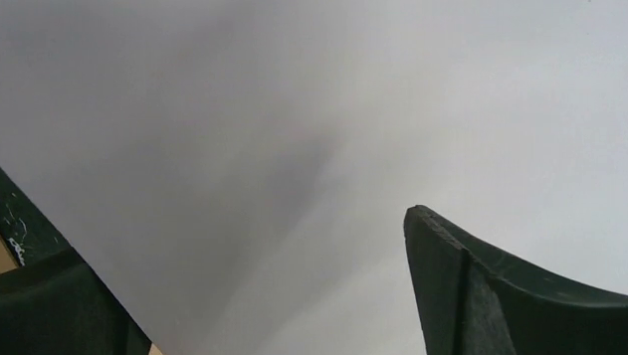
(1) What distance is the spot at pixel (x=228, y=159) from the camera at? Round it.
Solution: 22 centimeters.
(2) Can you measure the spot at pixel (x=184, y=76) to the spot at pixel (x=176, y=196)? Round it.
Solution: 6 centimeters.
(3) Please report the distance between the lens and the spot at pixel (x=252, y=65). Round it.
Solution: 21 centimeters.
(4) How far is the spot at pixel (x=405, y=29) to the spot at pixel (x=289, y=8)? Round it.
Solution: 6 centimeters.
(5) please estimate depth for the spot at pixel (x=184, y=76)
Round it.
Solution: 21 centimeters.
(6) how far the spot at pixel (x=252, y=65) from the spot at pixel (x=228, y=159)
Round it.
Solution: 5 centimeters.
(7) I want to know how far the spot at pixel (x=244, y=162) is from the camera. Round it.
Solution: 23 centimeters.
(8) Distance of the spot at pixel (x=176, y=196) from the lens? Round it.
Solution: 23 centimeters.
